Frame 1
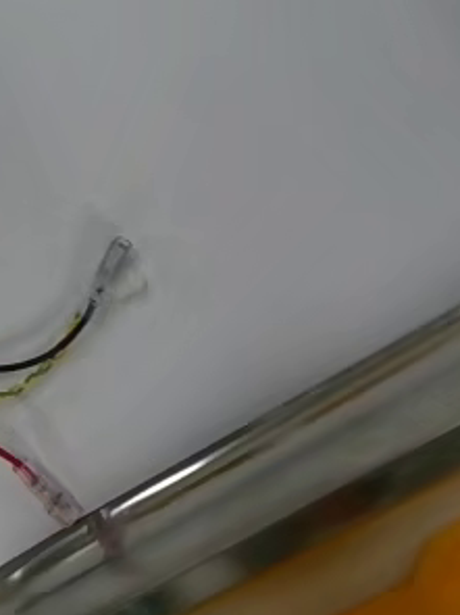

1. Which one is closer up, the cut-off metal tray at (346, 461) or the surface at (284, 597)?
The cut-off metal tray at (346, 461)
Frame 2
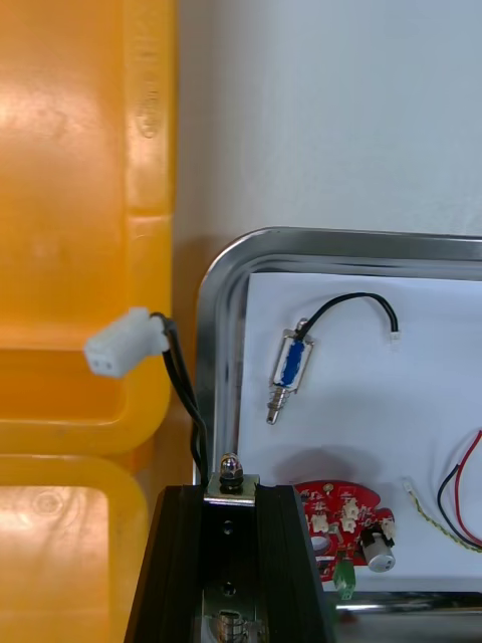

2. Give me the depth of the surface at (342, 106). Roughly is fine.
19 cm
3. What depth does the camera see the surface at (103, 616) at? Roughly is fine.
25 cm
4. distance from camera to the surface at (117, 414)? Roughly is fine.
15 cm
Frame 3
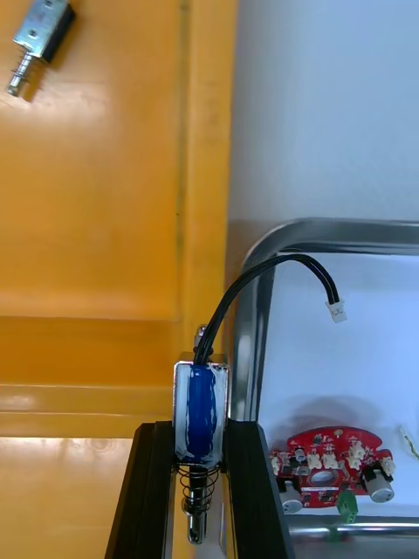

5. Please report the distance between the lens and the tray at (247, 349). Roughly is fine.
20 cm
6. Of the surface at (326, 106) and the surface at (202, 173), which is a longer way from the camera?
The surface at (326, 106)
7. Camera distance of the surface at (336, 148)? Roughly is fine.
20 cm
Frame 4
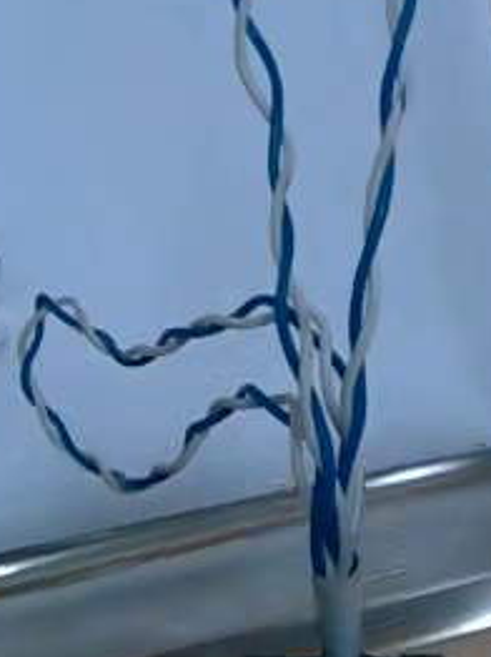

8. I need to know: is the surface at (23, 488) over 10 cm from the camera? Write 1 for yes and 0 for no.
1
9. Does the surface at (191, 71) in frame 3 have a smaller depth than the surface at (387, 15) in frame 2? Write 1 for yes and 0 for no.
1
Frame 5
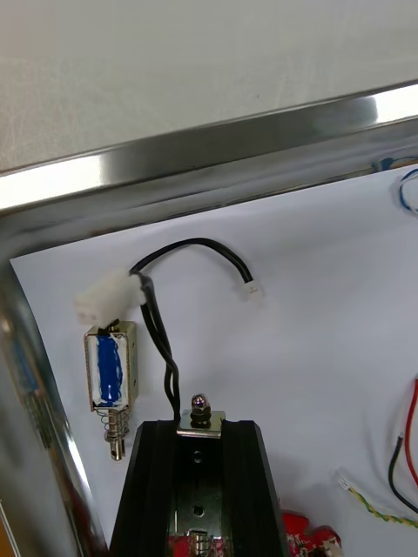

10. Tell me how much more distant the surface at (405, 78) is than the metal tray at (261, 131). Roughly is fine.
4 cm
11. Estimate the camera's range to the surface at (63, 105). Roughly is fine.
12 cm
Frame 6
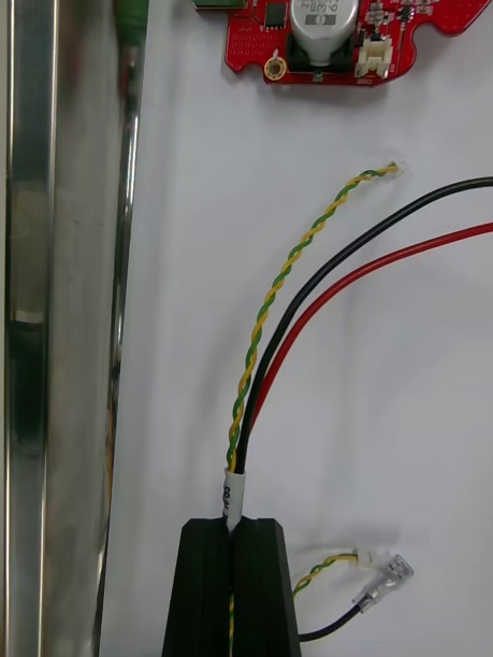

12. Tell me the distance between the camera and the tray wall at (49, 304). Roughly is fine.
10 cm
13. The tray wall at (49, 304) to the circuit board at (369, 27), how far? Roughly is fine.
11 cm
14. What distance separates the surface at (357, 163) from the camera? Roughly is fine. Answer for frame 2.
20 cm
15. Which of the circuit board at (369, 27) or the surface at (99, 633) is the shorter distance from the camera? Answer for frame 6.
The circuit board at (369, 27)
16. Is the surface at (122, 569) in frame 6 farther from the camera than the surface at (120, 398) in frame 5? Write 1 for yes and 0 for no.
1
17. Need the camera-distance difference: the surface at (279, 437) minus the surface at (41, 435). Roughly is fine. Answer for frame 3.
8 cm
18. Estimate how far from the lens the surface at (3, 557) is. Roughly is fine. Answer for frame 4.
22 cm
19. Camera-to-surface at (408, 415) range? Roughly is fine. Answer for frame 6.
14 cm
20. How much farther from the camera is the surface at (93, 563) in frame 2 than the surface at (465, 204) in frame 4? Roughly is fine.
3 cm
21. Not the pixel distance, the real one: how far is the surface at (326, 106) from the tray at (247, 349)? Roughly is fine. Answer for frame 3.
14 cm
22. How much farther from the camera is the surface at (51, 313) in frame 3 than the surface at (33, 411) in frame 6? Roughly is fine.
11 cm
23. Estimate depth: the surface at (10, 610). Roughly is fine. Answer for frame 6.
12 cm
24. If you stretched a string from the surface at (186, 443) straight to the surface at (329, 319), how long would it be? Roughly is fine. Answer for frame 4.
4 cm
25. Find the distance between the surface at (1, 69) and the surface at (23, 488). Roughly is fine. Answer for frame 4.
9 cm
